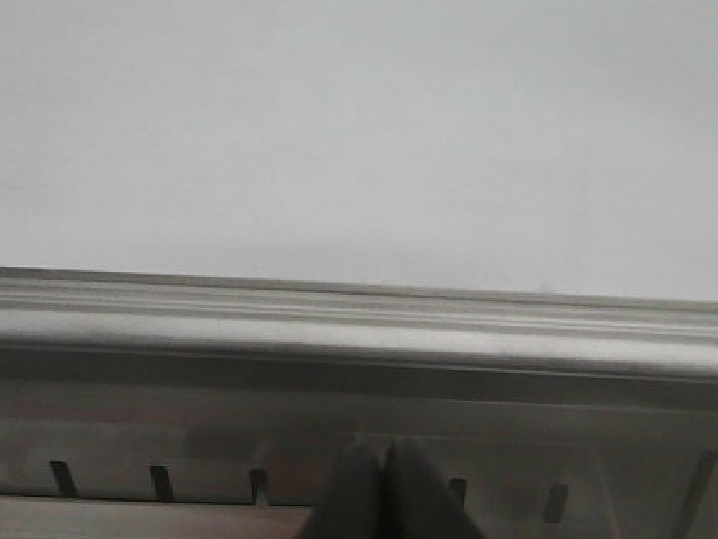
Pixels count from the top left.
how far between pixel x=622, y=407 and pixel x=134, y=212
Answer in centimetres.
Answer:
16.2 centimetres
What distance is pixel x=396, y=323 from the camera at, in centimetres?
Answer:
21.9 centimetres
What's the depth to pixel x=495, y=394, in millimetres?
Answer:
259 millimetres
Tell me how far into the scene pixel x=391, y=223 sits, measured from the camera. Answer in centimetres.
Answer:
22.3 centimetres
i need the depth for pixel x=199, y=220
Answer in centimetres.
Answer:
22.6 centimetres
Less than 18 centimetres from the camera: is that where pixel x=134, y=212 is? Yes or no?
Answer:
no
